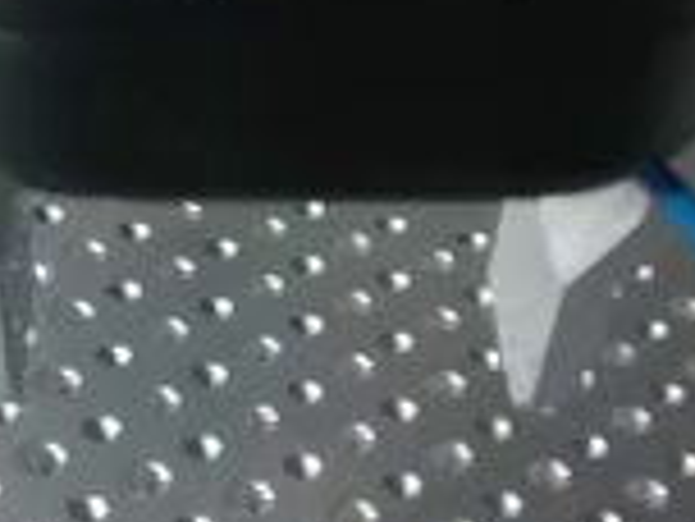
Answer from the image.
<question>What is the depth value of the point at 400,281, in inches?</question>
<answer>Approx. 12.6 inches</answer>
<question>hey which is further back, the point at 349,277 or the point at 102,492</question>
<answer>The point at 349,277</answer>
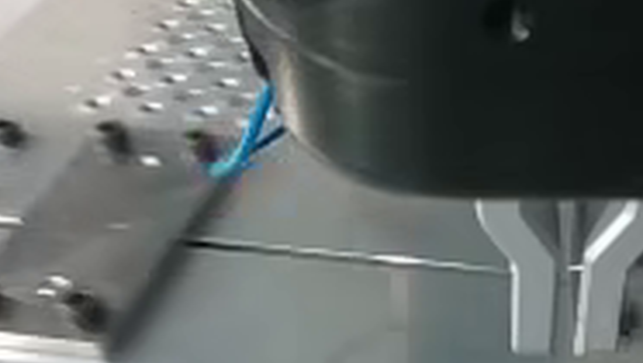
<question>What is the depth value of the point at 485,292, in inches?</question>
<answer>Approx. 11.2 inches</answer>
<question>hey which is further back, the point at 305,229 or the point at 60,105</question>
<answer>The point at 60,105</answer>
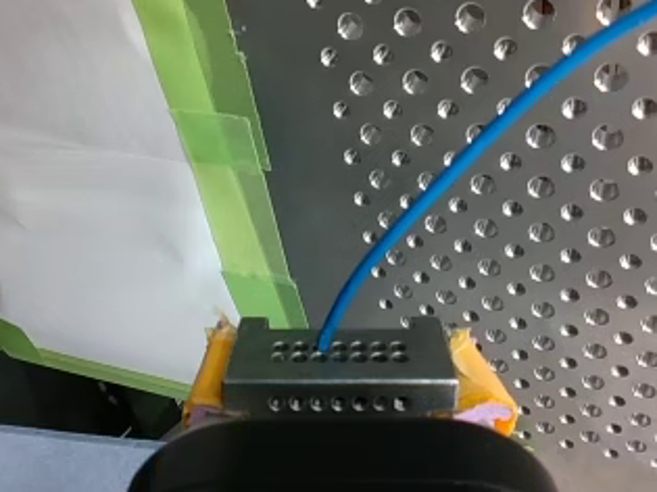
<question>What is the depth value of the green tape near 232,192, in inches?</question>
<answer>Approx. 11.3 inches</answer>
<question>hey which is further back, the point at 49,209 or the point at 595,417</question>
<answer>The point at 49,209</answer>
